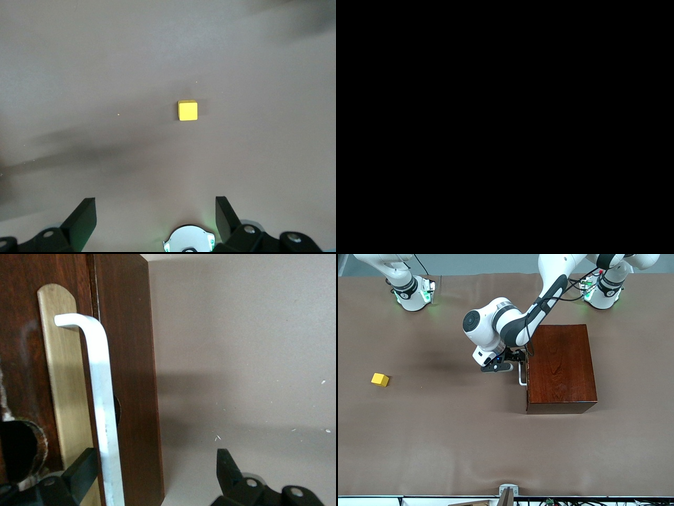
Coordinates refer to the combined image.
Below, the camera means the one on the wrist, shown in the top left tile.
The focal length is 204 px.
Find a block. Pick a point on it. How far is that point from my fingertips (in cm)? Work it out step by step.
Where the fingertips would meet: at (156, 200), depth ≈ 16.4 cm
Block: at (188, 110), depth ≈ 55.6 cm
Ahead = object depth - fingertip depth = 55.6 - 16.4 = 39.2 cm
Right of the fingertips ≈ 6.1 cm
Down from the fingertips ≈ -10.4 cm
Straight-line distance = √(ahead² + right² + down²) = √(39.2² + 6.1² + (-10.4)²) = 41.0 cm
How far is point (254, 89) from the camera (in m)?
0.594
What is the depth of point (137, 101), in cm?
59.6
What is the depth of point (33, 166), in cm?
64.9
